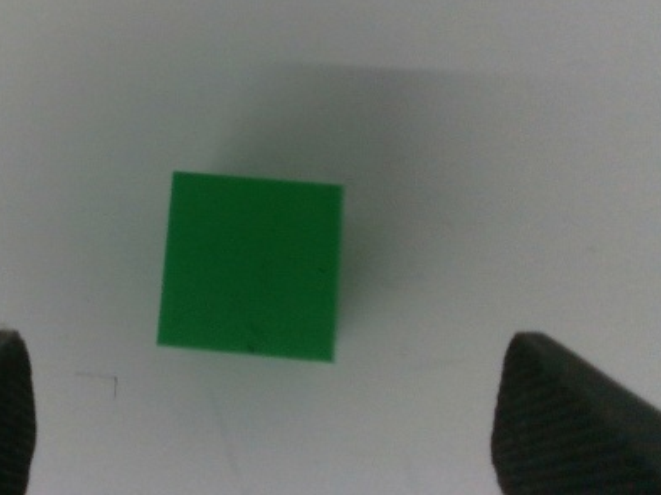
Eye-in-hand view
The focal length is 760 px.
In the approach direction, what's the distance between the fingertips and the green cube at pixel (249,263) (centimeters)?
9.2

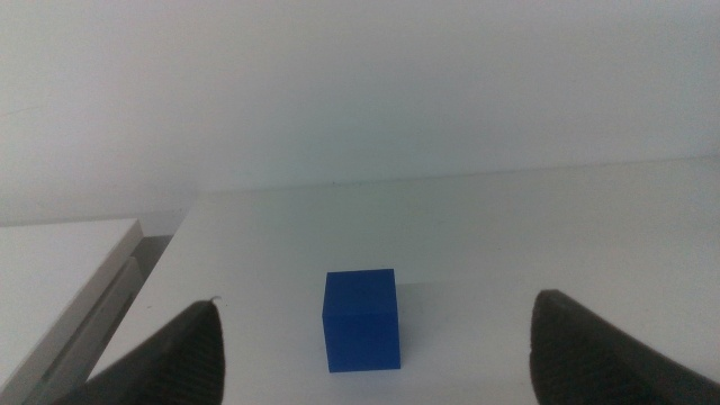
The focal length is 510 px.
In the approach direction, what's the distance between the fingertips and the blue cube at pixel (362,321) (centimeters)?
18.7

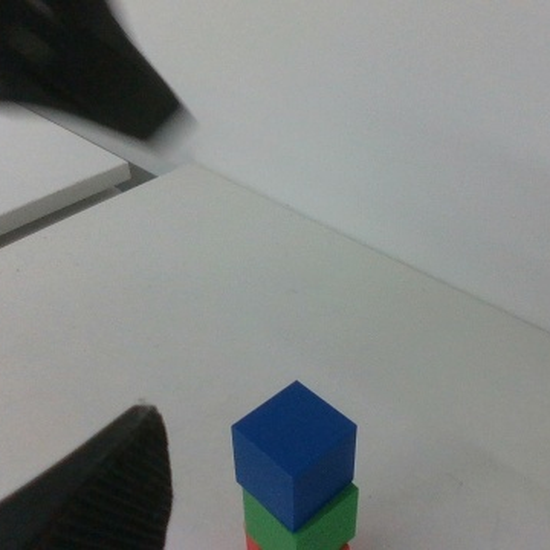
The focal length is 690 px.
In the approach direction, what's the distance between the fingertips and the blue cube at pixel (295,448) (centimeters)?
21.0

